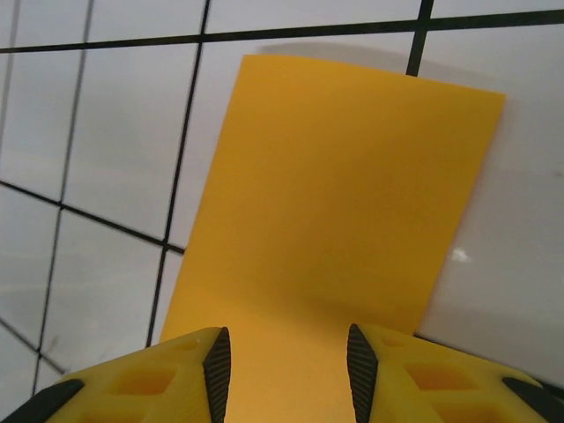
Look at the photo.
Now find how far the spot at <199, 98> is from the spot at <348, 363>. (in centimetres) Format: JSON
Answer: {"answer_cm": 12.9}
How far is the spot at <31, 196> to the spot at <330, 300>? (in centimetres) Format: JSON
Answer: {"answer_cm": 22.9}
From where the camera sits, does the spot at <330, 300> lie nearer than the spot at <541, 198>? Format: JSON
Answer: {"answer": false}
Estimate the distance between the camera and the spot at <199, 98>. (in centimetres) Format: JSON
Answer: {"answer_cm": 16.2}
